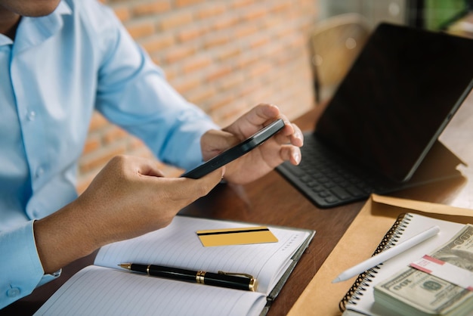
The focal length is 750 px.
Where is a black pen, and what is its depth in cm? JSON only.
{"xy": [197, 277], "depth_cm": 75.7}
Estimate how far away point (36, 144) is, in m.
1.018
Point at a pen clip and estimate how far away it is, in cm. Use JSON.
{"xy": [237, 274], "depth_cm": 75.2}
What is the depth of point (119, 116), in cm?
121.0
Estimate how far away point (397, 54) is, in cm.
102.4
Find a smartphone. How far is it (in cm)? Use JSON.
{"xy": [236, 150], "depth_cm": 75.7}
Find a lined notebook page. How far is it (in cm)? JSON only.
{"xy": [202, 257], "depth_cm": 78.6}
